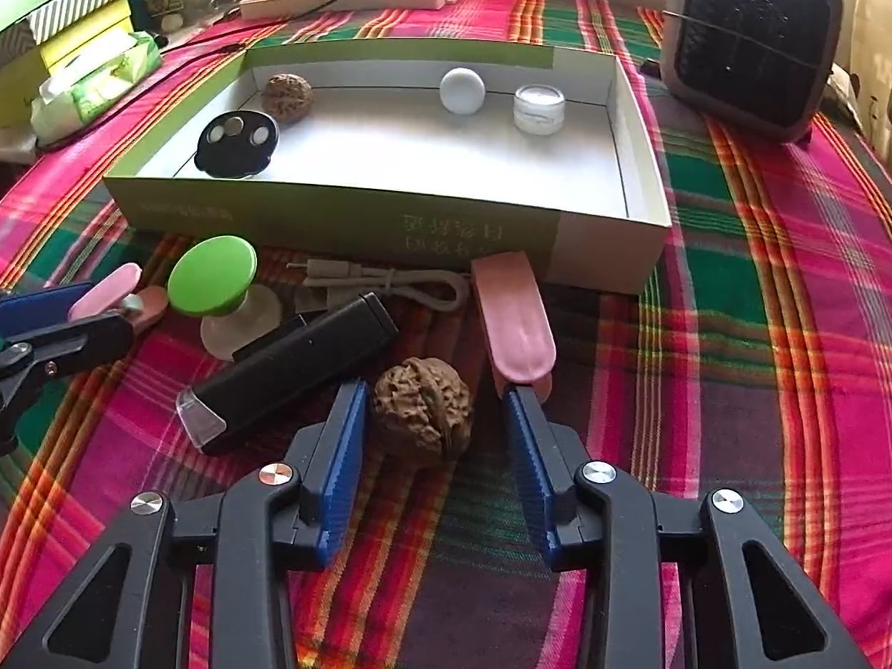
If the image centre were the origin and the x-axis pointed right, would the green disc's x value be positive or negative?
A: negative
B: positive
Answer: A
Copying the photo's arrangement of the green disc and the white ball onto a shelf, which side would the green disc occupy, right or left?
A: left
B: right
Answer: A
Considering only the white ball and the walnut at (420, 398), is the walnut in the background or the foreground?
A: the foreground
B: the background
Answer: A
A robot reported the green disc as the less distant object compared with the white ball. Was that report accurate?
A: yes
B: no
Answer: A
